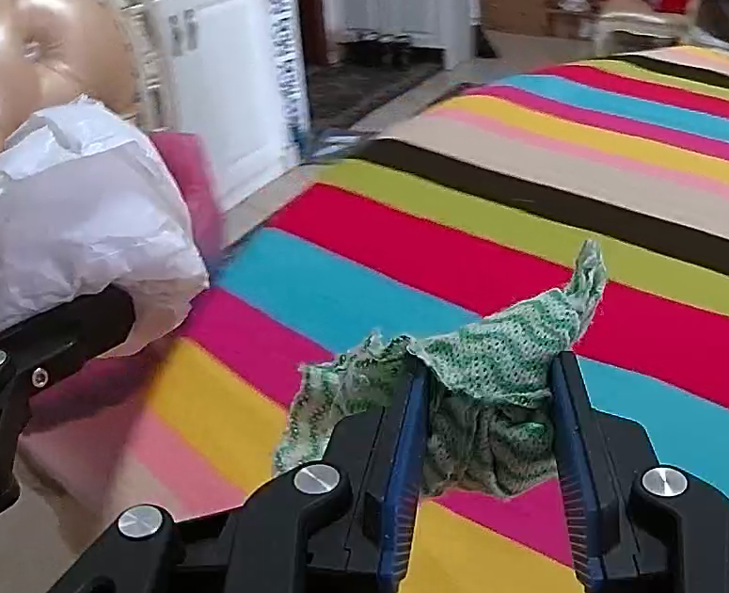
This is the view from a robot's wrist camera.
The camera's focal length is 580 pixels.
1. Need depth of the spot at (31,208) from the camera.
13.3 cm
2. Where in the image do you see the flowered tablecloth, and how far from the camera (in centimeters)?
I can't spot any flowered tablecloth.
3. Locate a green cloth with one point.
(473,371)
